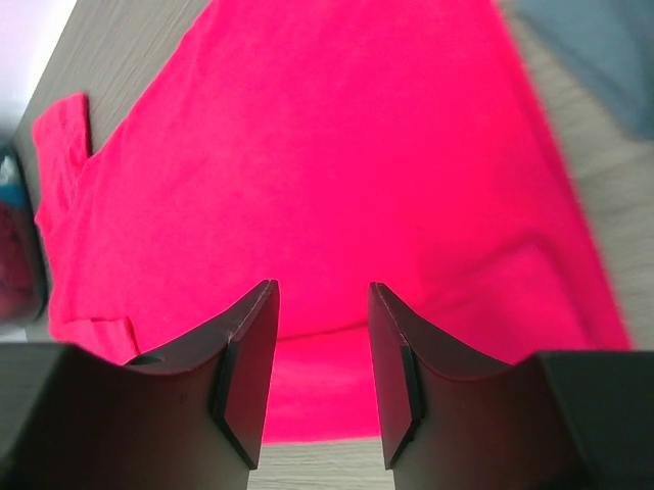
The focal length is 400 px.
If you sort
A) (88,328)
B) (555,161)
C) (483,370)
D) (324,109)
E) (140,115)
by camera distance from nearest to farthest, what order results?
(483,370), (555,161), (324,109), (140,115), (88,328)

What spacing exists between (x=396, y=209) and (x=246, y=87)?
0.151 metres

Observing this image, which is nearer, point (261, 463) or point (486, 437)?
point (486, 437)

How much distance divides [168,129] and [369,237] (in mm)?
236

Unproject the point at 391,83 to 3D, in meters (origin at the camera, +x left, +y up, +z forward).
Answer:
(-0.035, 0.088, 0.218)

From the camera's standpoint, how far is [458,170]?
20.1 cm

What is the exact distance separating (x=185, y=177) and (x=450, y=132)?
24.0cm

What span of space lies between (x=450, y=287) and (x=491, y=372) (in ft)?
0.454

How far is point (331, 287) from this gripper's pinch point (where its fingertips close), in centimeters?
10.7

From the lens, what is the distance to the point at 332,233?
25.2 centimetres

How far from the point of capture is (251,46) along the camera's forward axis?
0.281 meters

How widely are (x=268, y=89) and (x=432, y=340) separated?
0.235m

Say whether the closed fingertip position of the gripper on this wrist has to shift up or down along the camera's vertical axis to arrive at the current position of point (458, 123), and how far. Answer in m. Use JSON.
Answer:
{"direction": "up", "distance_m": 0.079}

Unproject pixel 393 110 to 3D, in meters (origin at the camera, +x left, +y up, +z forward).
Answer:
(-0.036, 0.073, 0.219)

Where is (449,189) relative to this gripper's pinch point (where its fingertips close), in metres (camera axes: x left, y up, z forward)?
(-0.065, 0.046, 0.055)

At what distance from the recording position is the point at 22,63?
1.790ft

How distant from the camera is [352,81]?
23.2 cm

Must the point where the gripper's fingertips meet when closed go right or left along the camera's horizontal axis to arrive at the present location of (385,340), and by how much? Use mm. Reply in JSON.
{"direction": "right", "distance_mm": 18}

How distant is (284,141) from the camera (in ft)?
0.885

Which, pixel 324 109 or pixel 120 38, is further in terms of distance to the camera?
pixel 120 38

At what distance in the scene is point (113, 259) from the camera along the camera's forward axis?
0.448 metres

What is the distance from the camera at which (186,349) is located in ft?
0.268

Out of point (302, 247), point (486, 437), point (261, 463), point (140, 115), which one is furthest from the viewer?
point (140, 115)

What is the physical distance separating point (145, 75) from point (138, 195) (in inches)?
4.59

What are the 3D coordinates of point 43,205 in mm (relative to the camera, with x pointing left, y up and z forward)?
(416, 57, 578)

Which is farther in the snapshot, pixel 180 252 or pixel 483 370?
pixel 180 252

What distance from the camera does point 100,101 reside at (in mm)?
448
